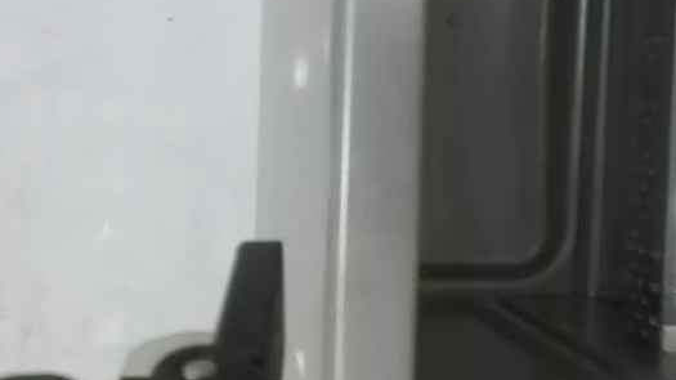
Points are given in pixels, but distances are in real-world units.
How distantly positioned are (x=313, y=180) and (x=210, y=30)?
16.98 inches

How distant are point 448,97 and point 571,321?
0.456 feet

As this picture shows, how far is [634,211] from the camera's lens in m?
0.410

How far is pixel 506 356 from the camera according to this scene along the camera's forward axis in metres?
0.382

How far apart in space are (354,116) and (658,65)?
0.589ft

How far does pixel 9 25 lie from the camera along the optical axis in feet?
2.239

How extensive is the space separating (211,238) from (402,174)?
45.7 centimetres

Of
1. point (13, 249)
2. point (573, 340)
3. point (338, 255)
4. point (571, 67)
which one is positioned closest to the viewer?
point (338, 255)

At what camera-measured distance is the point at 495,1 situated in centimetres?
50.1

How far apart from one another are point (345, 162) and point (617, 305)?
21.3cm

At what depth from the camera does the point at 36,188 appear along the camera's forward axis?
2.261ft

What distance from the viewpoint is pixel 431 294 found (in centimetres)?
49.7

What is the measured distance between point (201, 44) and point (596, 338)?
0.409 metres

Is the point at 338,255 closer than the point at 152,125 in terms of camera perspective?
Yes

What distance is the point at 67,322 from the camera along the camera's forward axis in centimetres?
69.6

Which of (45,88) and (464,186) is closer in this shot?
(464,186)

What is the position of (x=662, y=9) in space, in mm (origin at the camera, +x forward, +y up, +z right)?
(392, 76, 137)

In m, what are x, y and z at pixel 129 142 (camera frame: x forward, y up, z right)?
(0.700, 0.035, -0.153)

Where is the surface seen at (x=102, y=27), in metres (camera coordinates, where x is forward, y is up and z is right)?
(0.695, 0.119, -0.172)

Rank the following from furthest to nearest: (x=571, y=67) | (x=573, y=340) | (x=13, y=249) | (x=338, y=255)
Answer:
(x=13, y=249), (x=571, y=67), (x=573, y=340), (x=338, y=255)

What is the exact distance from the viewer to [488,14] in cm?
50.2

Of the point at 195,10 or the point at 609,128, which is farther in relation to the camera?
the point at 195,10

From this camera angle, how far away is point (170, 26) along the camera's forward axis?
2.309 feet
